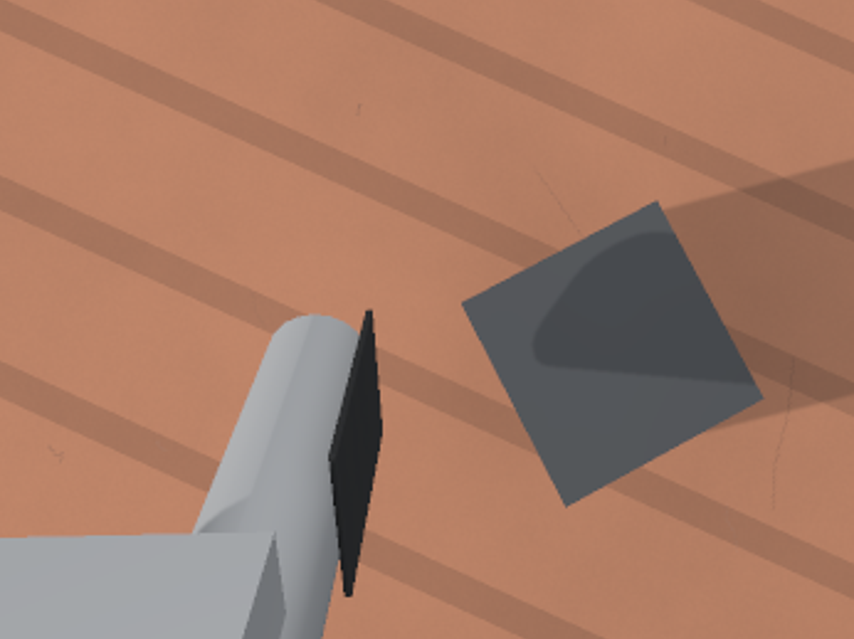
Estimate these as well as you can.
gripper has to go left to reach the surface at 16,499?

Yes.

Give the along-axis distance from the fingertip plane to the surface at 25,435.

Estimated 0.042 m.

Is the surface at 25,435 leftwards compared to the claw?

Yes.

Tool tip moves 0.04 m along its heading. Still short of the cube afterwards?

No.

